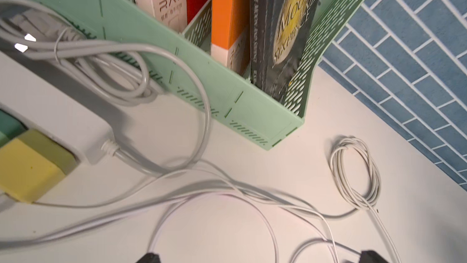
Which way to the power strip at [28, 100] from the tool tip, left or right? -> Left.
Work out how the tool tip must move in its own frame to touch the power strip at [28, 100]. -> 7.4 inches left, 1.3 inches up, 3.9 inches forward.
